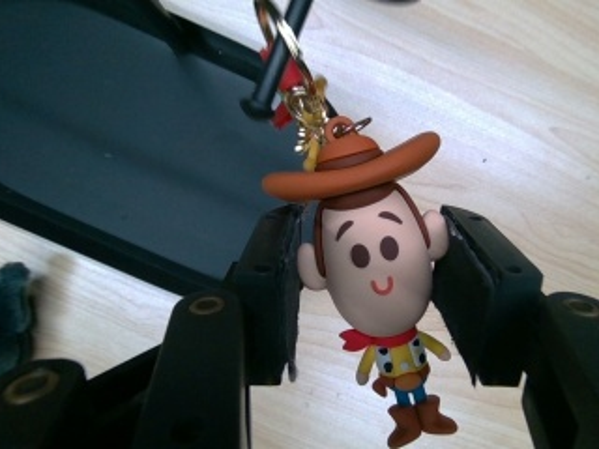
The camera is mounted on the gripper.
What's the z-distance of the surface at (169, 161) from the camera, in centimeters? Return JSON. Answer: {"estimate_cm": 27.9}
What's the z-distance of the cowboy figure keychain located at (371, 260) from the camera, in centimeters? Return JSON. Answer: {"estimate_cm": 8.8}
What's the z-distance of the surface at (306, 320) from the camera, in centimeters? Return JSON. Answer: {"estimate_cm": 28.3}
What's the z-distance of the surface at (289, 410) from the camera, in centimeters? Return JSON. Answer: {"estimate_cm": 28.7}
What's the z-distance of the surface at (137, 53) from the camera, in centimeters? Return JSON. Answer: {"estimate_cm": 27.6}
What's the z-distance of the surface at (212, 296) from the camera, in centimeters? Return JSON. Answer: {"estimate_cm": 7.6}
